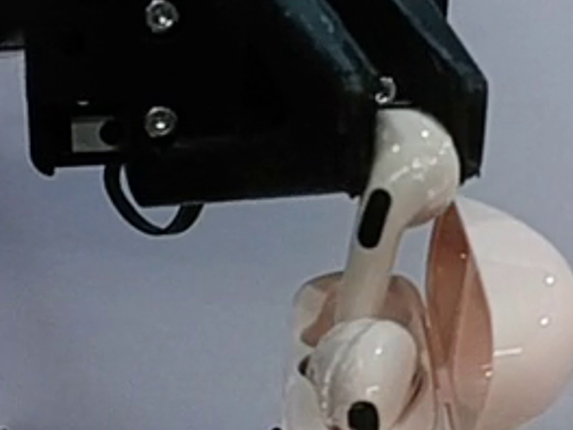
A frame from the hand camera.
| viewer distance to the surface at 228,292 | 701 millimeters |
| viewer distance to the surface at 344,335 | 90 millimeters |
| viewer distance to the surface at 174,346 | 714 millimeters |
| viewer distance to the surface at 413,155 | 90 millimeters |
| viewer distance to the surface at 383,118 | 93 millimeters |
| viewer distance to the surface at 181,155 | 136 millimeters |
